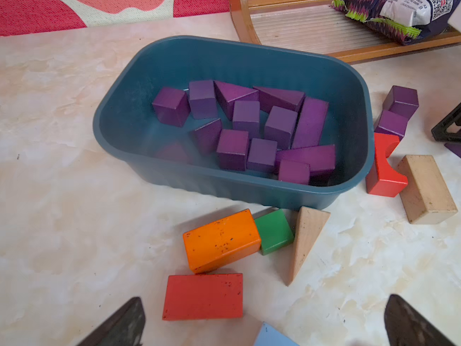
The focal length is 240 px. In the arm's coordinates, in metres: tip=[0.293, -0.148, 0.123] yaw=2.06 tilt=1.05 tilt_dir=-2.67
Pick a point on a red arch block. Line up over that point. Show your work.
Red arch block: pixel (384, 183)
Spot straight below the gripper: (256, 322)
Gap right in the picture: about 0.123 m
Gap up in the picture: about 0.107 m
Picture right, in the arm's axes = (cos(yaw), sin(yaw)) = (cos(2.06), sin(2.06)) = (-0.470, 0.883)
Picture up, in the arm's axes = (-sin(yaw), cos(yaw)) = (-0.883, -0.470)
Move = gap right * picture right + gap up * picture up = 0.123 * (-0.470, 0.883) + 0.107 * (-0.883, -0.470) = (-0.152, 0.058) m
Goal = tip + move = (0.293, -0.148) + (-0.152, 0.058) = (0.141, -0.090) m
Distance to move = sqrt((-0.152)^2 + 0.058^2) = 0.163 m
Lined up before moving (within 0.02 m)? 0.163 >= 0.02, so no
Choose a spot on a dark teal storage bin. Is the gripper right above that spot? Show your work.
Dark teal storage bin: pixel (177, 60)
Spot straight below the gripper: (256, 322)
Gap right in the picture: about -0.095 m
Gap up in the picture: about 0.242 m
Picture right, in the arm's axes = (cos(yaw), sin(yaw)) = (cos(2.06), sin(2.06)) = (-0.470, 0.883)
Picture up, in the arm's axes = (-sin(yaw), cos(yaw)) = (-0.883, -0.470)
Move = gap right * picture right + gap up * picture up = -0.095 * (-0.470, 0.883) + 0.242 * (-0.883, -0.470) = (-0.169, -0.198) m
Goal = tip + move = (0.293, -0.148) + (-0.169, -0.198) = (0.124, -0.346) m
Distance to move = sqrt((-0.169)^2 + (-0.198)^2) = 0.260 m
Lined up (within 0.02 m)? 0.260 >= 0.02, so no
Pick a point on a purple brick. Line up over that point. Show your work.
Purple brick: pixel (170, 103)
Spot straight below the gripper: (256, 322)
Gap right in the picture: about -0.098 m
Gap up in the picture: about 0.194 m
Picture right, in the arm's axes = (cos(yaw), sin(yaw)) = (cos(2.06), sin(2.06)) = (-0.470, 0.883)
Picture up, in the arm's axes = (-sin(yaw), cos(yaw)) = (-0.883, -0.470)
Move = gap right * picture right + gap up * picture up = -0.098 * (-0.470, 0.883) + 0.194 * (-0.883, -0.470) = (-0.125, -0.178) m
Goal = tip + move = (0.293, -0.148) + (-0.125, -0.178) = (0.168, -0.326) m
Distance to move = sqrt((-0.125)^2 + (-0.178)^2) = 0.218 m
Lined up before moving (within 0.02 m)? 0.218 >= 0.02, so no
